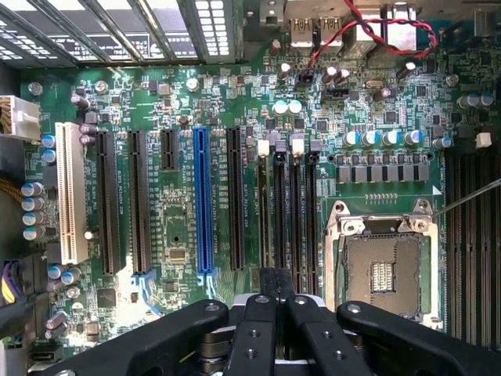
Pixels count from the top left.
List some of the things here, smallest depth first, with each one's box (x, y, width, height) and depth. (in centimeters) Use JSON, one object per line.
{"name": "white plastic connector", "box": [0, 96, 41, 45], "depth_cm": 17.8}
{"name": "white plastic connector", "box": [258, 139, 12, 18], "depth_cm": 18.4}
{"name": "white plastic connector", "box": [56, 122, 33, 142], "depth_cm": 18.5}
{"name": "white plastic connector", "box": [292, 139, 13, 18], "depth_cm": 18.5}
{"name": "white plastic connector", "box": [476, 132, 16, 17], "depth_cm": 18.6}
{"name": "green motherboard", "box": [22, 48, 477, 308], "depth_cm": 19.5}

